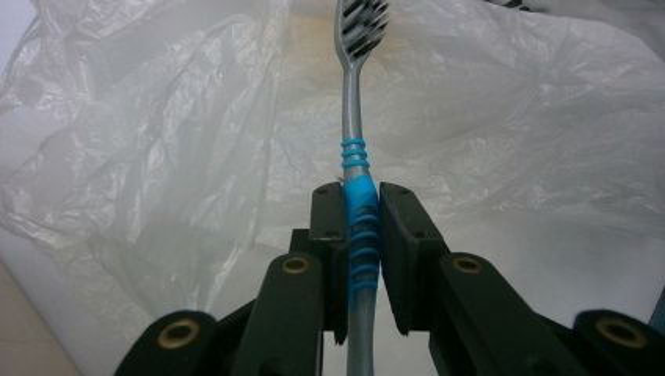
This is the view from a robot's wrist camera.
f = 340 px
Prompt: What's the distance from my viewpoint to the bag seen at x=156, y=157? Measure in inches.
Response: 8.6 inches

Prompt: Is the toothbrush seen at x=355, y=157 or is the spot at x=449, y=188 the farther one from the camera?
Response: the spot at x=449, y=188

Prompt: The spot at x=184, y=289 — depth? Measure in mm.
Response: 186 millimeters

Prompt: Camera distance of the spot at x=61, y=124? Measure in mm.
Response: 224 millimeters

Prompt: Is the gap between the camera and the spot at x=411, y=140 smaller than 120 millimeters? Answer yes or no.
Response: no

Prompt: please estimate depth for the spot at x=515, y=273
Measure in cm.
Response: 20.3 centimeters

